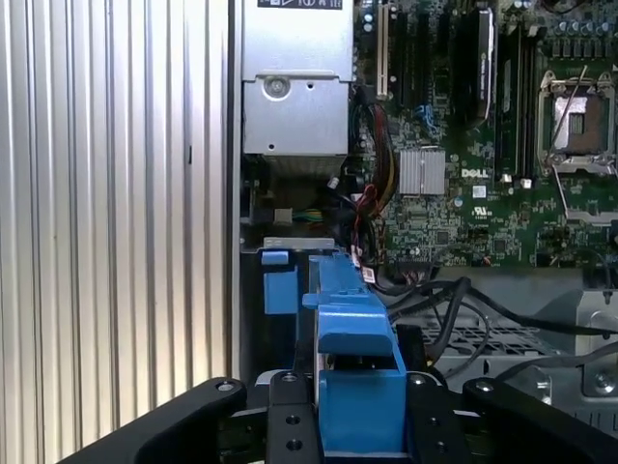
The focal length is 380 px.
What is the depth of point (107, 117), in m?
0.385
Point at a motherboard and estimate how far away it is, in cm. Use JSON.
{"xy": [509, 181], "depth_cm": 35.7}
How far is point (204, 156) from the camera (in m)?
0.392
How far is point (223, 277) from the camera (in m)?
0.395
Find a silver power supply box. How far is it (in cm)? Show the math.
Position in the image: (296, 41)
Endpoints: (243, 87), (349, 87)
Apparent span = 349 - 243 = 106 px
Actual span ~ 6.2 cm
Distance from the camera = focal length * actual span / apparent span = 380 * 6.2 / 106 = 22.2 cm
